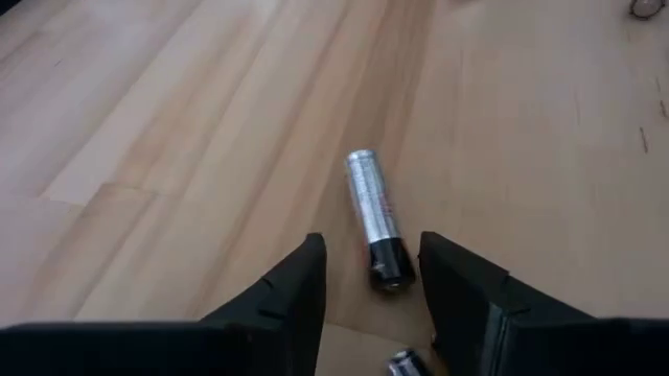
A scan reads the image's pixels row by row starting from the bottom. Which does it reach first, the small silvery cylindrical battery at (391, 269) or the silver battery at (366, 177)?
The small silvery cylindrical battery.
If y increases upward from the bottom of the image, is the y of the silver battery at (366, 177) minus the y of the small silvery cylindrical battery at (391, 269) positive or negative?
Positive.
